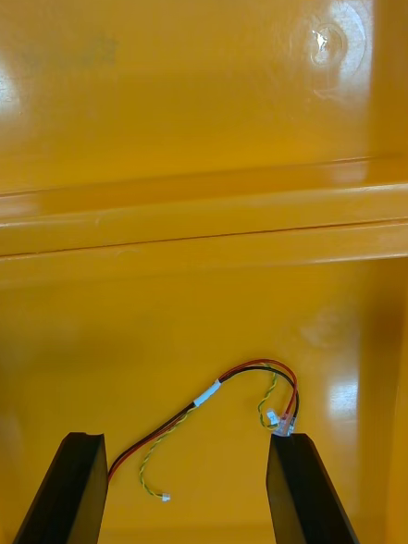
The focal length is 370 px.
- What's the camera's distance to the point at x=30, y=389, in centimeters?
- Its depth is about 24 centimeters.
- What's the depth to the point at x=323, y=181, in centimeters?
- Close to 16 centimeters.
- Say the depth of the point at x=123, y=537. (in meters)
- Maybe 0.29 meters.
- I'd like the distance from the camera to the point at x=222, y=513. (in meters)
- Roughly 0.28 meters from the viewpoint.
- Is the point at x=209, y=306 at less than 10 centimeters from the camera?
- no
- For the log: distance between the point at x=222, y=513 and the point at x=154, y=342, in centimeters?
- Just about 16 centimeters.
